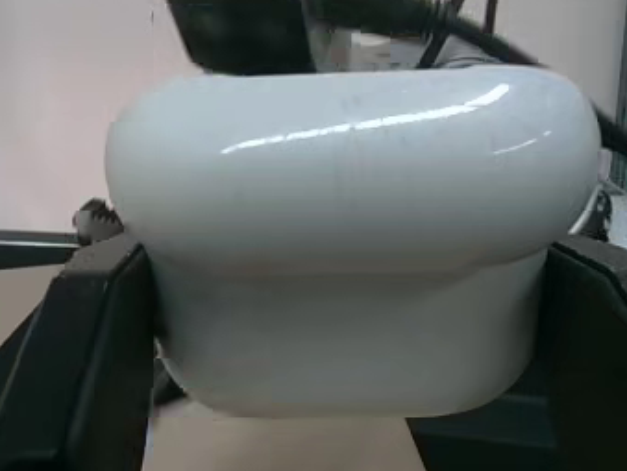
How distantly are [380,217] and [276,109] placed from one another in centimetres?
1.6

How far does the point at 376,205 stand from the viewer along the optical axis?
0.253ft

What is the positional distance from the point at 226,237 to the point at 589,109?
0.044 m

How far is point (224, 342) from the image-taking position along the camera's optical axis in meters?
0.094

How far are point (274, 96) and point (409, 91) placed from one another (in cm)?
1.5

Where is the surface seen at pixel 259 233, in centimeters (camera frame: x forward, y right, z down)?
(7.9, -0.6, 0.0)

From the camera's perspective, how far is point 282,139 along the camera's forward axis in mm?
78

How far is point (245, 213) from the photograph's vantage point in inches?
3.06

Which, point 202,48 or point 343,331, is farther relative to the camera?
point 202,48

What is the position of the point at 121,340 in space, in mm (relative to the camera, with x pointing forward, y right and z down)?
(79, -21, 12)

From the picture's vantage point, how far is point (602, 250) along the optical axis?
90mm

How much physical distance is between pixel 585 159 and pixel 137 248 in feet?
0.177

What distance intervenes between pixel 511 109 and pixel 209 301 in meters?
0.042

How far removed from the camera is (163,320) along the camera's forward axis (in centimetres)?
9.6

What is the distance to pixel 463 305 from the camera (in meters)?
0.090

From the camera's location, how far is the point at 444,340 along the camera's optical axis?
0.092 meters

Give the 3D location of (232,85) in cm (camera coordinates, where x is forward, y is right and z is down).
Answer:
(8.4, -1.0, -1.8)

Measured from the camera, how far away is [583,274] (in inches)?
3.37

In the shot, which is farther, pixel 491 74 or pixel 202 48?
pixel 202 48

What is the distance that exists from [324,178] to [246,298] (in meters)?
0.021

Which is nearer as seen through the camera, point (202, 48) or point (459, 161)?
point (459, 161)
